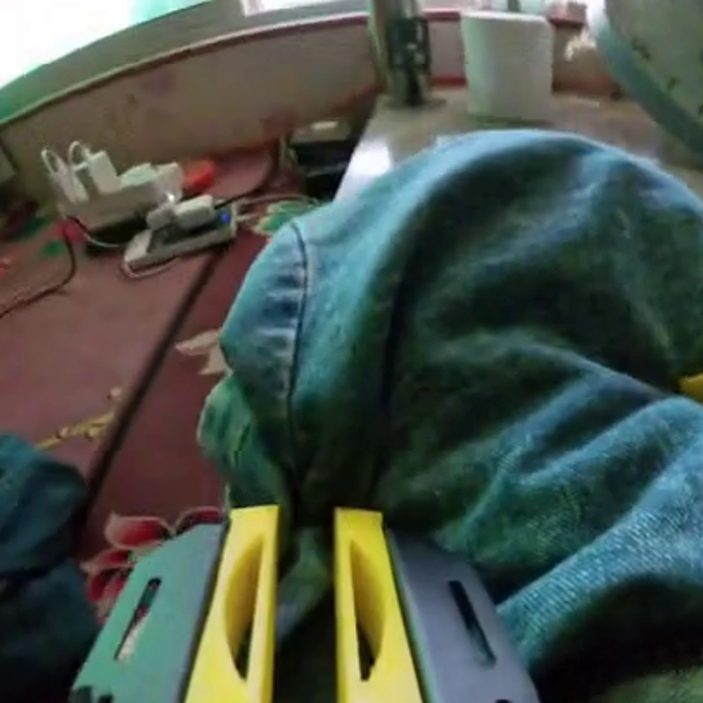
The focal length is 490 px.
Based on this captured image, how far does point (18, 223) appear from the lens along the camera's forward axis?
41.53 inches

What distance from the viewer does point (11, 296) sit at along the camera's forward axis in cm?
73.9

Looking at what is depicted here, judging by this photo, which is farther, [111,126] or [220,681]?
[111,126]

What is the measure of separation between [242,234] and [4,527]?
0.516 meters

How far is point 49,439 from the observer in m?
0.444

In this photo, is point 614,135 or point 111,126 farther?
point 111,126

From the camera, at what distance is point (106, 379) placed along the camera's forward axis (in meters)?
0.499

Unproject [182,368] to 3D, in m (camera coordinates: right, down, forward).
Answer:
(-0.175, 0.012, 0.492)

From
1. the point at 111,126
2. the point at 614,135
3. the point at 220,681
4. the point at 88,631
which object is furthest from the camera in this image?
the point at 111,126

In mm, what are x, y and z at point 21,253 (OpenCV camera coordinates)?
(-664, -253, 886)

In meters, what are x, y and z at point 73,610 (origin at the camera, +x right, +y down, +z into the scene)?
(-0.201, 0.172, 0.272)

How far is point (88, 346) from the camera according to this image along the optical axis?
554 millimetres

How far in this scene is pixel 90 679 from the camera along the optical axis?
0.059 meters

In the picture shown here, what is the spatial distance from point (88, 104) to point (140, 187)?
0.467 meters

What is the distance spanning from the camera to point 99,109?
0.966 metres

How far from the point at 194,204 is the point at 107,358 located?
0.905 ft

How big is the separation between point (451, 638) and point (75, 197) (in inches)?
34.28

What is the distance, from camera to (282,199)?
2.497 ft

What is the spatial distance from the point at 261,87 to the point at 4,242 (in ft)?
2.184

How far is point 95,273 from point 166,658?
29.51 inches

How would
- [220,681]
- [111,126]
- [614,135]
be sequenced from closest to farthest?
[220,681], [614,135], [111,126]

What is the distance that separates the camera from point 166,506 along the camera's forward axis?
0.364 metres
